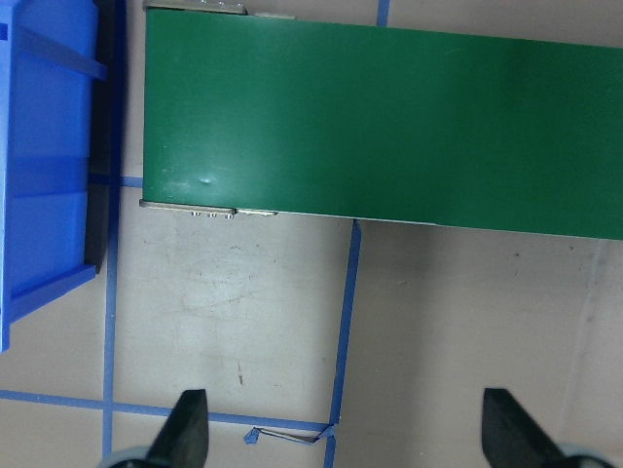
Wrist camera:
What's the depth to the surface at (x=567, y=353) (inches)?

about 18.3 in

How far apart are the surface at (x=567, y=353) and the surface at (x=531, y=143) in real space, point to point (inches)?

about 9.3 in

Tell which is farther away: the surface at (x=514, y=435) or the surface at (x=531, y=143).

the surface at (x=531, y=143)

Quick sanity check: the surface at (x=157, y=309) more than 10 in out from the camera? Return a boolean.

true

Estimate depth: the surface at (x=268, y=418). (Unit: inches)

about 18.8 in

From this vantage point, how far off is the surface at (x=50, y=157) (inches)?

about 14.4 in

